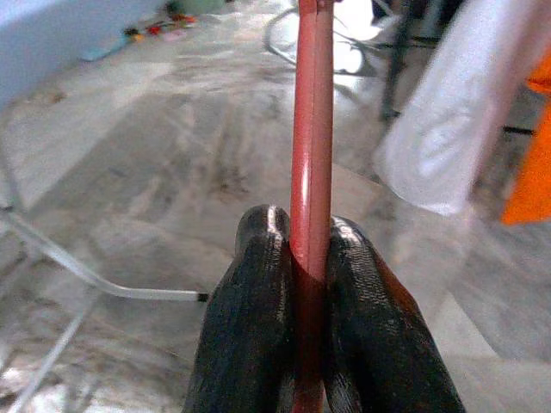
farther one between pixel (x=53, y=317) and pixel (x=298, y=120):
pixel (x=53, y=317)
Distance (pixel (x=446, y=131), pixel (x=53, y=317)) (millimeters):
1039
pixel (x=307, y=275) ↔ pixel (x=298, y=120) distance (millimeters):
35
